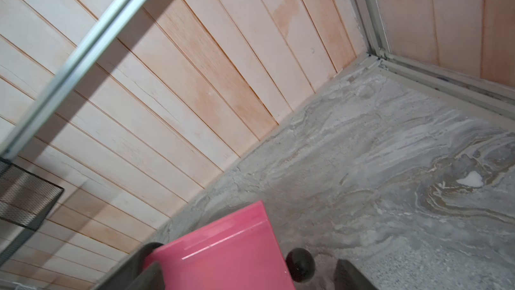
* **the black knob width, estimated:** 3 cm
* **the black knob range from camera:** 22 cm
